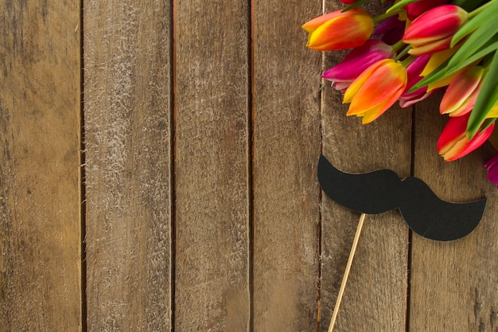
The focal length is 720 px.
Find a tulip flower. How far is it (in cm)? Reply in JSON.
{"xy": [357, 63], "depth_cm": 56.5}
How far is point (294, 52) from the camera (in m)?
0.624
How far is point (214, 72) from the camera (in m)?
0.623
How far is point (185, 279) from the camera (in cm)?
63.0
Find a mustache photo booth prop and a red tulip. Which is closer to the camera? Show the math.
Mustache photo booth prop: at (402, 199), depth ~ 61.9 cm
Red tulip: at (339, 30), depth ~ 55.0 cm
Comparison: 55.0 < 61.9
Closer: red tulip
